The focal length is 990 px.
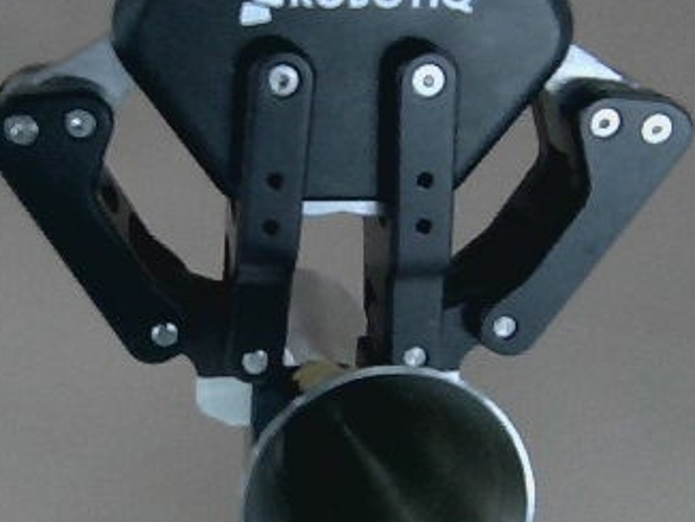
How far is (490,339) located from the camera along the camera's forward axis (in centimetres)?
18.7

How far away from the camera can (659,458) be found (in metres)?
0.460

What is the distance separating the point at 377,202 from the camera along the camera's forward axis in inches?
6.90

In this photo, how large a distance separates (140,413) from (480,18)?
321 mm

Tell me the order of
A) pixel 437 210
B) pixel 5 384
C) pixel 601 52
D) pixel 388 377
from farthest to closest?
1. pixel 601 52
2. pixel 5 384
3. pixel 437 210
4. pixel 388 377

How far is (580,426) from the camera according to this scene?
18.05 inches

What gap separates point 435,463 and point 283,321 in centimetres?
3.7

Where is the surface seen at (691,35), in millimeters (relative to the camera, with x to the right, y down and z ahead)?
(159, -105, 476)

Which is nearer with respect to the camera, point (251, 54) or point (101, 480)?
point (251, 54)

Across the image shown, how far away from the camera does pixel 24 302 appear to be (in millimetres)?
442

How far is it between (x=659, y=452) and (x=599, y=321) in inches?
2.57

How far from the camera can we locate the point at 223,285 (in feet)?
0.621

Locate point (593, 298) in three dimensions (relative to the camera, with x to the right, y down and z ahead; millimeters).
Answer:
(113, 17, 463)

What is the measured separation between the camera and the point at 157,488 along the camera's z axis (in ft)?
1.447

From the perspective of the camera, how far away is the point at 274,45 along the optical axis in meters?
0.158

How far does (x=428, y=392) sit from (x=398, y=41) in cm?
5.7

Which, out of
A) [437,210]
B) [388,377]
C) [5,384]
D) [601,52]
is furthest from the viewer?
[601,52]

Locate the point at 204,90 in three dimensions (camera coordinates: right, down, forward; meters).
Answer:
(-0.024, -0.028, 0.163)

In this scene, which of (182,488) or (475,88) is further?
(182,488)

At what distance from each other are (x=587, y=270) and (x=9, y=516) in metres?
0.337

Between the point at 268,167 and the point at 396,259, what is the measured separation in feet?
0.095

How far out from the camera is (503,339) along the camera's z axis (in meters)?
0.188

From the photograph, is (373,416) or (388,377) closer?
(388,377)
